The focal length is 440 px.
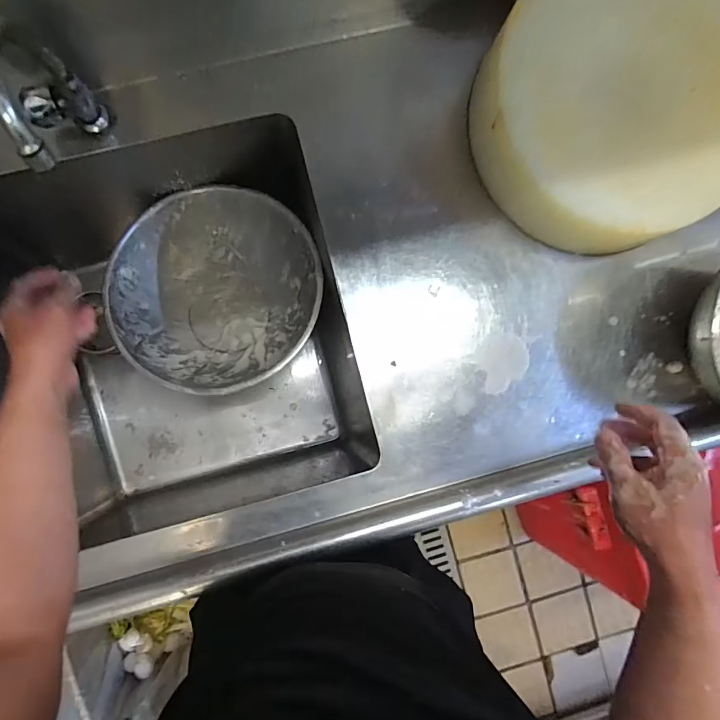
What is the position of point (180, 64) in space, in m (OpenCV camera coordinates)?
(-0.236, -0.374, 0.596)

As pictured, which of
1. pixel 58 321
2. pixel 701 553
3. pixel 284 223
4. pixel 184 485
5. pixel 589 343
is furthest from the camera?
pixel 184 485

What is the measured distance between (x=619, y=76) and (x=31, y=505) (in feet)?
2.545

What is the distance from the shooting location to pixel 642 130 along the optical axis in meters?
0.601

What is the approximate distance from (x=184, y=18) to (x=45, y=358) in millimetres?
449

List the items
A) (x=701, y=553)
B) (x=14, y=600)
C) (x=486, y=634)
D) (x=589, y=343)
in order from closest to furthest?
(x=14, y=600) < (x=701, y=553) < (x=589, y=343) < (x=486, y=634)

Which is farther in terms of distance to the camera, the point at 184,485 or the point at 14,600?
the point at 184,485

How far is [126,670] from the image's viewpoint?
0.834 m

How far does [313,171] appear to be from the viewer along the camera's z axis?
63.2 cm

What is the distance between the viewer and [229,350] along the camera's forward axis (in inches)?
31.34

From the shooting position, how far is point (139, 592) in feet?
1.732

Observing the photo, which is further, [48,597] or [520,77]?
[520,77]

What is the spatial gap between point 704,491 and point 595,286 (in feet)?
1.178

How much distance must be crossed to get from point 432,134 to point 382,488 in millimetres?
488

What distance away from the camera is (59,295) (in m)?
0.446

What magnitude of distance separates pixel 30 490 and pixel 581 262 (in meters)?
0.717

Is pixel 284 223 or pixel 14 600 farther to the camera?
pixel 284 223

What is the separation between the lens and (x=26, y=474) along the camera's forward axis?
35.3cm

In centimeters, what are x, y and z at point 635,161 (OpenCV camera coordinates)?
(32.8, -23.2, 60.8)

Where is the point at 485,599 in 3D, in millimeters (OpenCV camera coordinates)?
(402, 791, 1400)

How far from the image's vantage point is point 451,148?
65.6 cm

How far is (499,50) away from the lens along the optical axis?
0.600 metres

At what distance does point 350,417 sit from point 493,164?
0.494m
